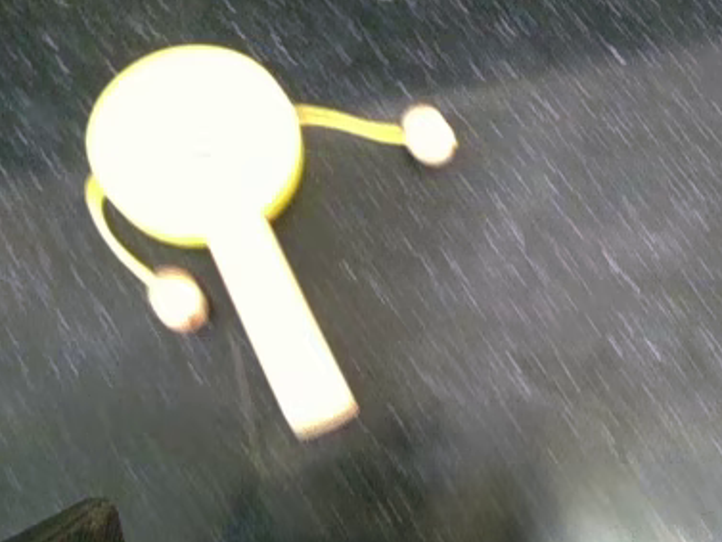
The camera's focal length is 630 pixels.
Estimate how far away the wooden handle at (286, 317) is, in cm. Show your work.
True span ≈ 1.4 cm
Opposite edges: (250, 336), (306, 308)
Span in the image = √((306 − 250)² + (336 − 308)²) = 63 px
Distance from the camera = focal length × true span / span in the image = 630 × 1.4 / 63 = 14.0 cm
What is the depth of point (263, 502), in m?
0.14
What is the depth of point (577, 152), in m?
0.17
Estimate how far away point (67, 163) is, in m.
0.16
